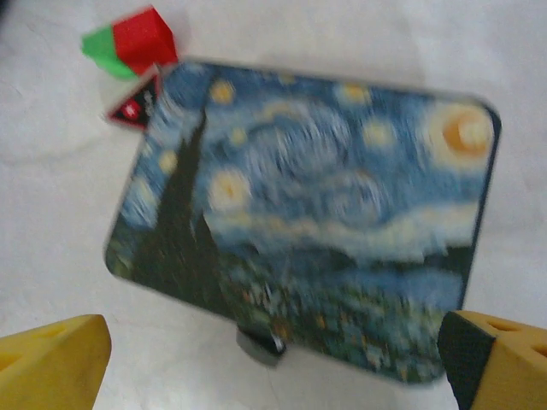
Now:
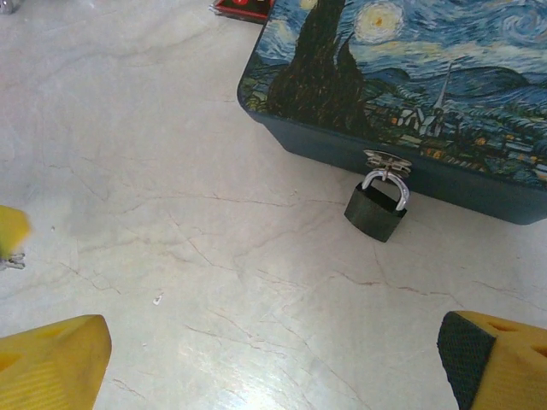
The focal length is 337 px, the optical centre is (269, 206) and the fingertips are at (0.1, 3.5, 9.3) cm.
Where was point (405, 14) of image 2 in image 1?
[253, 186]
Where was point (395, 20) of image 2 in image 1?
[244, 191]
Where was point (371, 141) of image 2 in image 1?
[227, 317]
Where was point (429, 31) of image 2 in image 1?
[273, 205]
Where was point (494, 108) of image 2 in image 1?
[330, 289]
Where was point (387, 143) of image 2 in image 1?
[241, 320]
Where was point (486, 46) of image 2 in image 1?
[321, 224]
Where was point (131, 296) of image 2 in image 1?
out of view
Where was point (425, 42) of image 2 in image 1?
[270, 216]
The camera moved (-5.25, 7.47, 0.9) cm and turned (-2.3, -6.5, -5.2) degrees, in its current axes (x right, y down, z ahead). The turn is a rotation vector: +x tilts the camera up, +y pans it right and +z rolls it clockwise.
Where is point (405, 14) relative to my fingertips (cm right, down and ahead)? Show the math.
Match in image 1: (253, 186)
Lens distortion: small
With the camera's turn undone = (253, 186) rotated by (2.3, 6.5, 5.2) degrees = (294, 173)
Shift in y = 173 - 14 = 159 px
Pixels from centre = 173 - 206 = -33 px
Depth = (focal length * move down - pixels from centre * move ahead) / shift = (337 * 7.47 - (-33) * 0.9) / 159 = (2517.39 - (-29.7)) / 159 = 2547.09 / 159 = 16.0 cm
Right of the camera = (x - centre x) * depth / focal length = (405 - 269) * 16.0 / 337 = 6.5 cm
Down from the camera = (y - centre y) * depth / focal length = (14 - 206) * 16.0 / 337 = -9.1 cm
Offset = (right, down, depth) - fingertips = (6.5, -9.1, 16.0) - (0.1, 3.5, 9.3) = (6.4, -12.6, 6.7) cm
Between the fingers? no
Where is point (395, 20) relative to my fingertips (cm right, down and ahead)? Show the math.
Match in image 1: (244, 191)
Lens distortion: small
With the camera's turn undone = (244, 191) rotated by (2.3, 6.5, 5.2) degrees = (284, 177)
Shift in y = 177 - 20 = 157 px
Pixels from centre = 177 - 206 = -29 px
Depth = (focal length * move down - pixels from centre * move ahead) / shift = (337 * 7.47 - (-29) * 0.9) / 157 = (2517.39 - (-26.1)) / 157 = 2543.49 / 157 = 16.2 cm
Right of the camera: about 6.1 cm
Down from the camera: about -9.1 cm
Offset = (right, down, depth) - fingertips = (6.1, -9.1, 16.2) - (0.1, 3.5, 9.3) = (6.0, -12.6, 6.9) cm
Between the fingers? no
